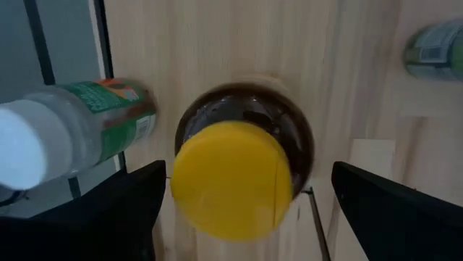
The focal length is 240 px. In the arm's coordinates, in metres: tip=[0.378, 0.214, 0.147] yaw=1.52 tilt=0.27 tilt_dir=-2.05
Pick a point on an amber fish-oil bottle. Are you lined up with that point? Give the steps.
Amber fish-oil bottle: pixel (242, 170)
Going straight down, the gripper lands at: (254, 173)
Gap right in the image ~ 0.000 m
Gap up in the image ~ 0.014 m
Image right, in the arm's axes = (cos(yaw), sin(yaw)) = (cos(1.52), sin(1.52)) = (0.051, 0.999)
Image up, in the arm's axes = (-sin(yaw), cos(yaw)) = (-0.999, 0.051)
Move = gap right * image right + gap up * image up = 0.000 * (0.051, 0.999) + 0.014 * (-0.999, 0.051) = (-0.014, 0.001) m
Target = tip + move = (0.378, 0.214) + (-0.014, 0.001) = (0.364, 0.215) m
Length of the move = sqrt((-0.014)**2 + 0.001**2) = 0.014 m
Lined up (within 0.02 m)? 0.014 < 0.02, so yes
